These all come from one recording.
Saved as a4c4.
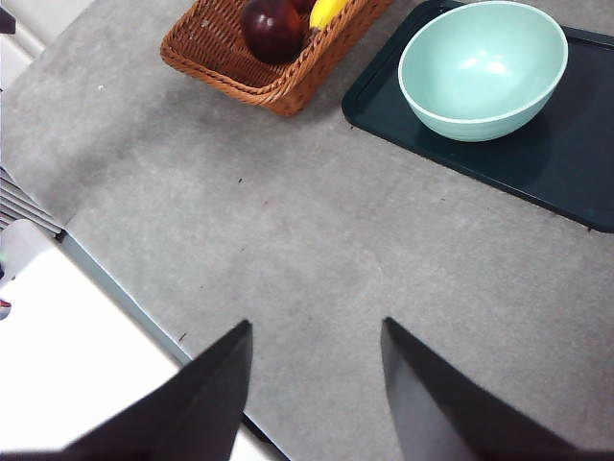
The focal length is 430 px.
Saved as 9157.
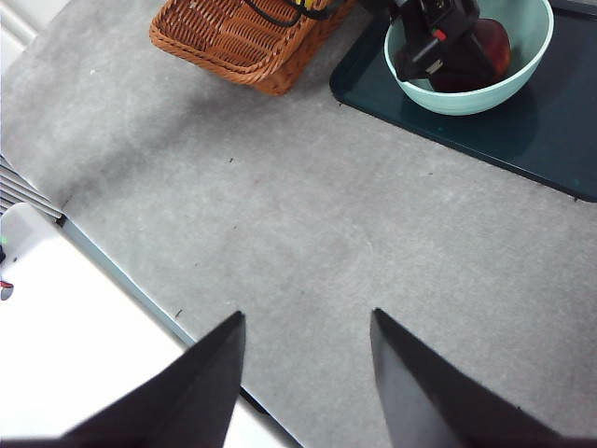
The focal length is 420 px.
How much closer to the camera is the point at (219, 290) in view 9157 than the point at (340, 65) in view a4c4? 8.6 cm
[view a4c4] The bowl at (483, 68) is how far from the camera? 38.0 cm
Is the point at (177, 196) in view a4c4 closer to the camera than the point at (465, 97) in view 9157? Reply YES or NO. NO
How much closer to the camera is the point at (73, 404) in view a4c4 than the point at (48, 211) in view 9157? 12.7 cm
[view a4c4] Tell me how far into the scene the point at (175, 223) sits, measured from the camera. 43.5 cm
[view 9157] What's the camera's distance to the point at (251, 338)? 34.2 cm
